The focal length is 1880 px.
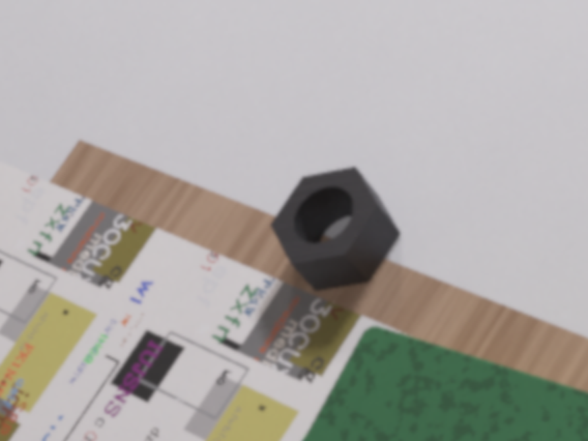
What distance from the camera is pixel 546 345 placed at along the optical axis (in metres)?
0.53

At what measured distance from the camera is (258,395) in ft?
1.87

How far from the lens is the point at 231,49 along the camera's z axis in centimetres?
65.9

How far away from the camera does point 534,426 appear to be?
48.3 centimetres

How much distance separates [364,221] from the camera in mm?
564

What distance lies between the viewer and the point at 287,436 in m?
0.56
